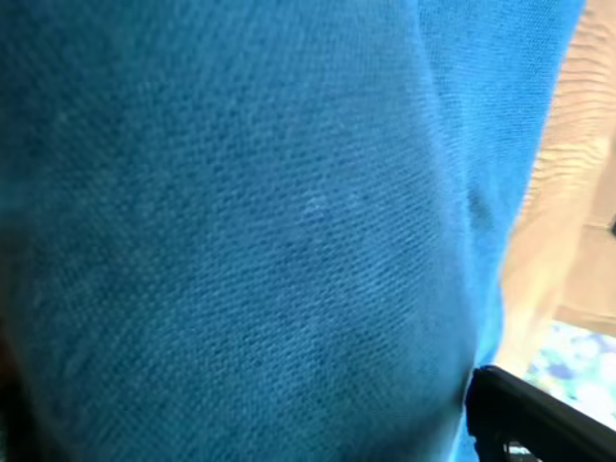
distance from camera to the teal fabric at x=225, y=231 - 66mm.
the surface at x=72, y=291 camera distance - 61mm.
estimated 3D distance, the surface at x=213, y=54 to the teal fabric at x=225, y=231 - 27mm.
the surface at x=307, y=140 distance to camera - 72mm.
